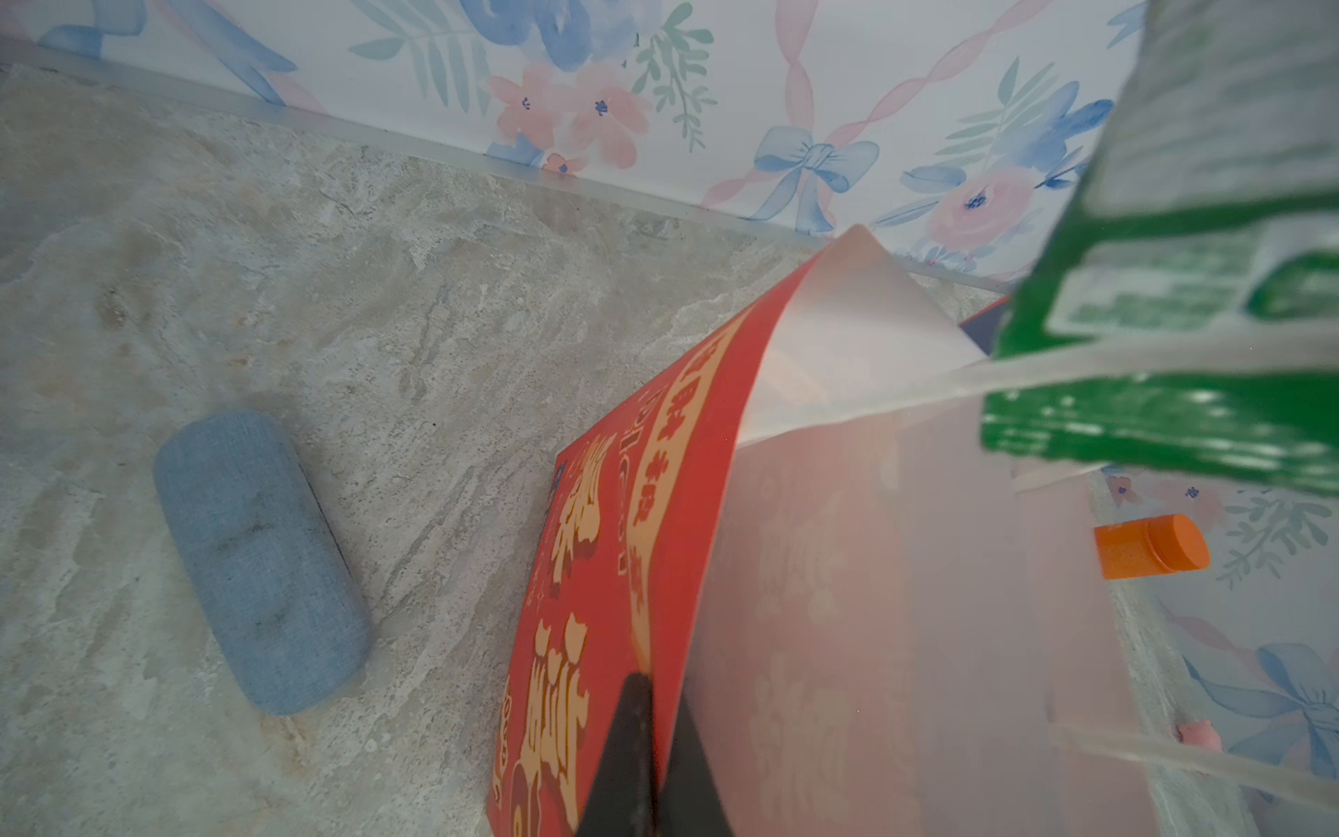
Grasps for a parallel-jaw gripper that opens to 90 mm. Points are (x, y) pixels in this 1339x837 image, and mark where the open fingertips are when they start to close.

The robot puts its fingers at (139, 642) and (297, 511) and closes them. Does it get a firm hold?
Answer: No

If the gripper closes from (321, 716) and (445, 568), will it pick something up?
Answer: No

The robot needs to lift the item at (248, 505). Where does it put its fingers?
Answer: [[181, 602], [352, 522]]

